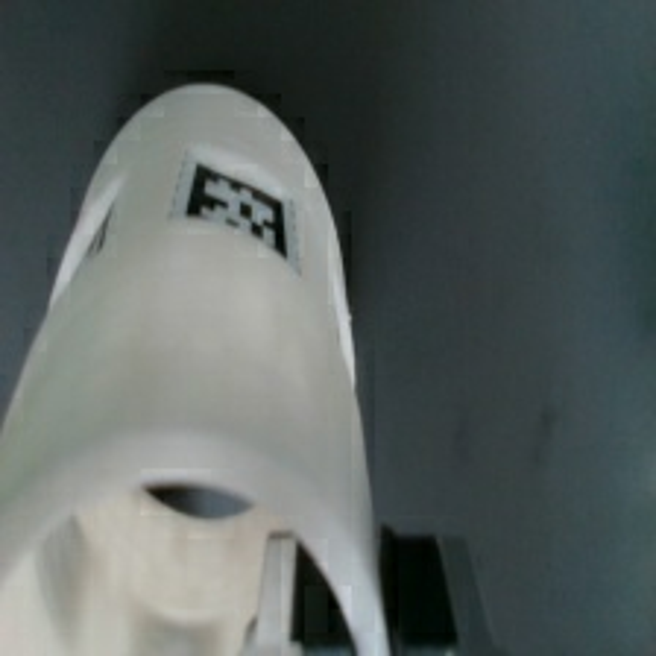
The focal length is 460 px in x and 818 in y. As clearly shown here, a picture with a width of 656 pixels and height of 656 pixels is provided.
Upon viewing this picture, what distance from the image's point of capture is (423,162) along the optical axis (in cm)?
15.2

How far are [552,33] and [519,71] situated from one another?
0.011m

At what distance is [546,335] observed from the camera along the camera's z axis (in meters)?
0.164

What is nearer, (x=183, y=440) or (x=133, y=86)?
(x=183, y=440)

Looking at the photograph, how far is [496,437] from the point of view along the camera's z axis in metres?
0.172

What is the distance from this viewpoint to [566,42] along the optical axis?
14.5cm

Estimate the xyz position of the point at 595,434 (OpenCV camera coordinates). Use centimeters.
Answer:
(9.7, 2.3, 17.1)

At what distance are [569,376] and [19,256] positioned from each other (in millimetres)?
194

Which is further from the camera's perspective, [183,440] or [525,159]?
[525,159]

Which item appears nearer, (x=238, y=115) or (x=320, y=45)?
(x=238, y=115)

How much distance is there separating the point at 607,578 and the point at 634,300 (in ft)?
0.215

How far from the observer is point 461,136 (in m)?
0.151

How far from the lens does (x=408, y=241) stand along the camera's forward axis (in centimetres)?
15.8

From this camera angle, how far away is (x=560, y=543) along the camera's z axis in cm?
18.1

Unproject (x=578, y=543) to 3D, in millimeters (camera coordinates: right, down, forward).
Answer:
(95, 48, 180)

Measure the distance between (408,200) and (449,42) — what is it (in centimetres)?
3.0

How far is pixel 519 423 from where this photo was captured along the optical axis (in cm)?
17.1

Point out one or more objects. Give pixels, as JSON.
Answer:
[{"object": "shade", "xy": [221, 382]}]
